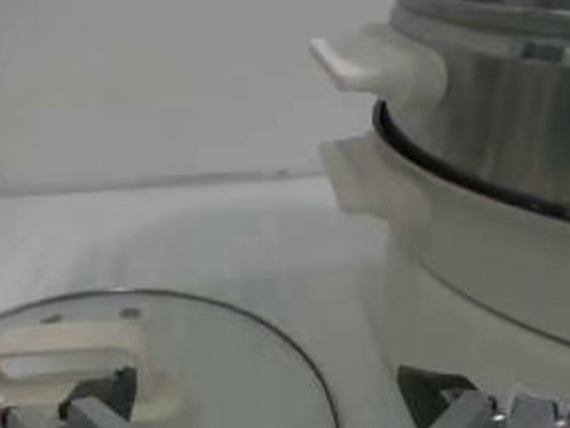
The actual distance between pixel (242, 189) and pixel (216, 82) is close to 4 inches.
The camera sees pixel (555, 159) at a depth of 10 inches.
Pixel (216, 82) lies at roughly 25 inches from the camera.
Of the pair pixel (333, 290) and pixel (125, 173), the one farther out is pixel (125, 173).
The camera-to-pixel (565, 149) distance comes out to 9 inches.
